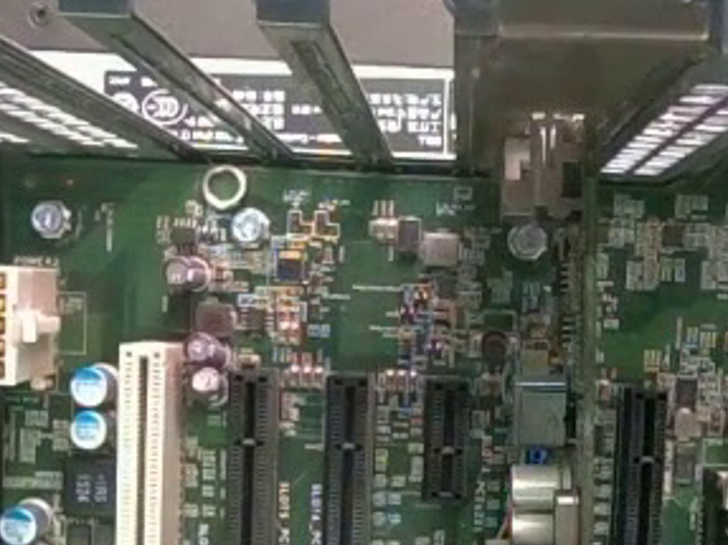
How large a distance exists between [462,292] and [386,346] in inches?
0.77

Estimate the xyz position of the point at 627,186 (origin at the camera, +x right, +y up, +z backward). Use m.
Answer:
(0.056, 0.018, -0.209)

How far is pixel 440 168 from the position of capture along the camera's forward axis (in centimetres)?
21.2

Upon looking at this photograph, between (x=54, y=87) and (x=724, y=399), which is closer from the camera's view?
(x=54, y=87)

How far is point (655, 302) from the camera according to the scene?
0.682ft

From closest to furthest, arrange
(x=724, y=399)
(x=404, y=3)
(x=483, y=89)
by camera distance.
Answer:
(x=404, y=3) → (x=483, y=89) → (x=724, y=399)

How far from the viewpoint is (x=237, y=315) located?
216 mm

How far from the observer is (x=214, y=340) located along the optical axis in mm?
210

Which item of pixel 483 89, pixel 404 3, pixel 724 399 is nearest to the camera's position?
pixel 404 3

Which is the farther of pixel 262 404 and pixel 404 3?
pixel 262 404

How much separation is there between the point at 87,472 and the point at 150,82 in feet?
0.321

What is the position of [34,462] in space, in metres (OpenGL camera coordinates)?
(-0.070, -0.041, -0.218)

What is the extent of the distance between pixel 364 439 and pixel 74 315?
6.6 cm

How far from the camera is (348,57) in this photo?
0.124 meters

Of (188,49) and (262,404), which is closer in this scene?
(188,49)

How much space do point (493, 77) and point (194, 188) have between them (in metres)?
0.103

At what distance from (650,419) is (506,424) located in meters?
0.031

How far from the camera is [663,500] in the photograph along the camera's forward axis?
0.674 feet

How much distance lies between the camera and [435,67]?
128 millimetres

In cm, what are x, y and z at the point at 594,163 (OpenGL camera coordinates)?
(4.2, 2.0, -18.2)

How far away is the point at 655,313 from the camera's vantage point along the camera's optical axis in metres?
0.208

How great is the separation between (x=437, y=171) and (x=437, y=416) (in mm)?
51

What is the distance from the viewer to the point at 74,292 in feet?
0.718
